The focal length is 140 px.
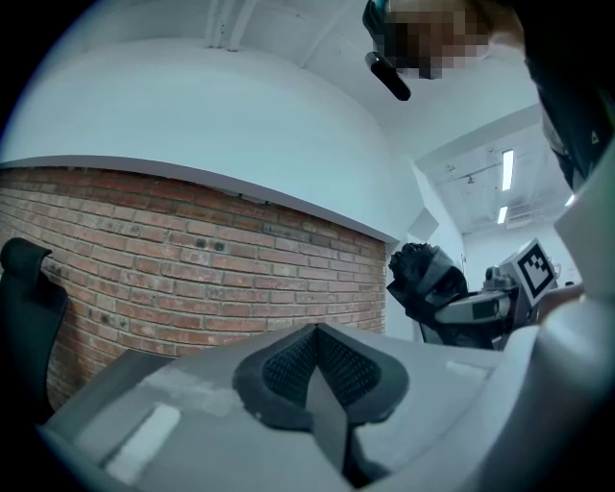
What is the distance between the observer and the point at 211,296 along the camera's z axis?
17.56 inches

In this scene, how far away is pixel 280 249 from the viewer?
613 mm

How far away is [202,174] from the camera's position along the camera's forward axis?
396mm

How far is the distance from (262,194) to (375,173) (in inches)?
31.31

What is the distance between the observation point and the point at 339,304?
718 millimetres

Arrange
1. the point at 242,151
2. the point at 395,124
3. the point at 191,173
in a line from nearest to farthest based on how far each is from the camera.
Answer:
the point at 191,173 → the point at 242,151 → the point at 395,124

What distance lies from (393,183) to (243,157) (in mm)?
1075

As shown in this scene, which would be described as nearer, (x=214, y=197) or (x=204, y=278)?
(x=204, y=278)

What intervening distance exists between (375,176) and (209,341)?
1255mm

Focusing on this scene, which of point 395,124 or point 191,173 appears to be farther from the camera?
point 395,124

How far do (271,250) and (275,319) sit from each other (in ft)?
0.940

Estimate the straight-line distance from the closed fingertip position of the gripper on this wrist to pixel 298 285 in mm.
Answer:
532

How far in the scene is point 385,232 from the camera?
2.703 feet

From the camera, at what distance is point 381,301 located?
2.948 ft

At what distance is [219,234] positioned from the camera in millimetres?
496

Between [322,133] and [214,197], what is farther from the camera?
[322,133]

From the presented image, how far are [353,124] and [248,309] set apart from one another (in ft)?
4.605

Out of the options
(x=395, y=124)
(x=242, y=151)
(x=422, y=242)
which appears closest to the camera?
(x=242, y=151)

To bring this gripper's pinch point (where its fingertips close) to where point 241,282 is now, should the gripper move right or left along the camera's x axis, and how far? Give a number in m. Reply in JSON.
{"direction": "left", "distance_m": 0.268}

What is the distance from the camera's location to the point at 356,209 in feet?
2.339

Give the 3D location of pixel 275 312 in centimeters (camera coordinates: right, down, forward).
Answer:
(-14.3, 26.4, 55.2)

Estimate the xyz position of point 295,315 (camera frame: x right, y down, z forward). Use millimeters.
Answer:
(-64, 294, 592)

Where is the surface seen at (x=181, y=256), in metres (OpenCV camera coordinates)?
(-0.458, 0.028, 0.413)

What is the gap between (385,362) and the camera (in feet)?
0.150

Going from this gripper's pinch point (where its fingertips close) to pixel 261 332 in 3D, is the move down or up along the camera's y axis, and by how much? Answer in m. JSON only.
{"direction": "down", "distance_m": 0.282}

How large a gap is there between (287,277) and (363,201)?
570 mm

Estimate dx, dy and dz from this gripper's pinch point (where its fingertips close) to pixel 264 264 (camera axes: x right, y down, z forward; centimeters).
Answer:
(-19.2, 1.4, 45.8)
